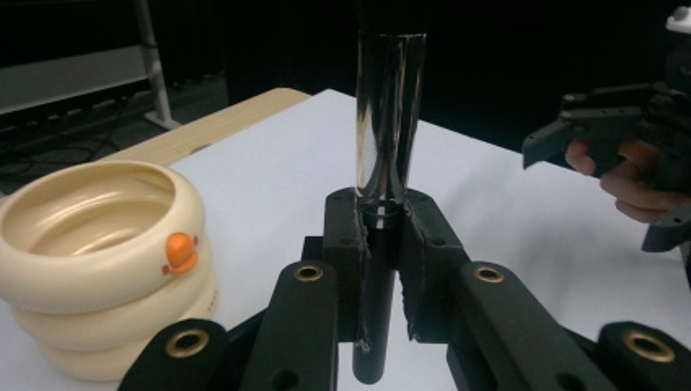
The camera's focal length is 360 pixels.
Prompt: How far from the dark glossy rod near column 390, row 114 is the point at column 489, row 305?
Response: 0.045 meters

Prompt: Which is the more distant of the point at column 484, row 103 and the point at column 489, row 305?
Response: The point at column 484, row 103

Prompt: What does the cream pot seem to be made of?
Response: It seems to be made of smooth, glossy ceramic or plastic.

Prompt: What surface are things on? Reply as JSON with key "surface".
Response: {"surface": "white tabletop or sheet with a light wooden edge behind it"}

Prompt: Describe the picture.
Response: A black gripper holds an upright shiny, dark cylindrical object above a white surface, with a cream ringed pot with an orange beak-like detail on the left and a hand holding another black device on the right.

